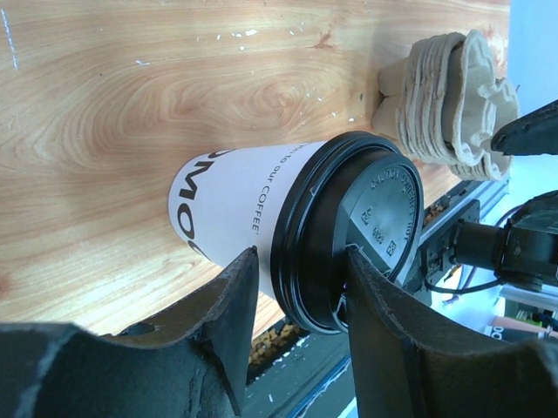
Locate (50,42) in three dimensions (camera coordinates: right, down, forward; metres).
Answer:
(-0.100, -0.074, 0.172)

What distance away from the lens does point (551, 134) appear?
0.135 meters

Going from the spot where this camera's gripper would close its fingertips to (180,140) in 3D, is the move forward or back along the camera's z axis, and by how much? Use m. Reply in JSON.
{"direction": "forward", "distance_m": 0.073}

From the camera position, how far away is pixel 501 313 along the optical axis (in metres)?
0.834

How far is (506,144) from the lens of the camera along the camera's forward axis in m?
0.141

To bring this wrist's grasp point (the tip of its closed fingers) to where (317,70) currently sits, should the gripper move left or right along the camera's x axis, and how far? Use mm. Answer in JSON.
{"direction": "right", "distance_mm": 22}

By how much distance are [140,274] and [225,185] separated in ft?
0.265

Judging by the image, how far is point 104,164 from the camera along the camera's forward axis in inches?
7.67

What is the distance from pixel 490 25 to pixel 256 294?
23.89 inches

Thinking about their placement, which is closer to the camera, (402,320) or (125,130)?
(402,320)

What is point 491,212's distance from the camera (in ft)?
2.232

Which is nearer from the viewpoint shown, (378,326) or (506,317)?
(378,326)

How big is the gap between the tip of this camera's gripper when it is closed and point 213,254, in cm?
5.6

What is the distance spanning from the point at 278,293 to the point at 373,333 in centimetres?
5.5

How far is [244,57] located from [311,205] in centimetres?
15.0

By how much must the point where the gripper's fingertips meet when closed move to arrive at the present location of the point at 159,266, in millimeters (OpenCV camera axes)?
(-78, 15, 75)

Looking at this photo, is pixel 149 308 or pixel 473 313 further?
pixel 473 313

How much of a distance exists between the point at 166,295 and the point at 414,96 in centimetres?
24.1

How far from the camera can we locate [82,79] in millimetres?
183

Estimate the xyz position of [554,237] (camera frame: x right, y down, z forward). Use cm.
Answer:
(32.9, 3.4, 42.5)

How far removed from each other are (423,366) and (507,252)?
489mm

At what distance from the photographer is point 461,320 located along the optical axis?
631 millimetres

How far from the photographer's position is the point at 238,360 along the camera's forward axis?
10.4cm

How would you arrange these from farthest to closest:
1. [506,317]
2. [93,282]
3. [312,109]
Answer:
[506,317] > [312,109] > [93,282]

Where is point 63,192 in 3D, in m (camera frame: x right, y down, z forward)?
(-0.101, -0.008, 0.184)

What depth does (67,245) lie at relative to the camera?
18.8 cm

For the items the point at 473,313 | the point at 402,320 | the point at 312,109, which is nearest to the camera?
the point at 402,320
